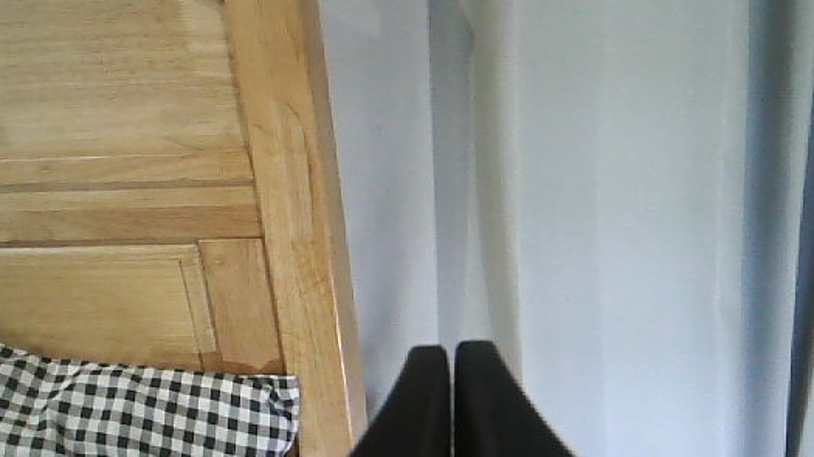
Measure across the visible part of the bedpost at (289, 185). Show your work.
True span: about 7.3 cm
Edges: (257, 190), (338, 178)
Apparent span = sqrt((338 - 257)^2 + (190 - 178)^2) = 82 px
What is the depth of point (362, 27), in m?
0.768
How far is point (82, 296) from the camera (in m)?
0.747
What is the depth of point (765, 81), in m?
0.808
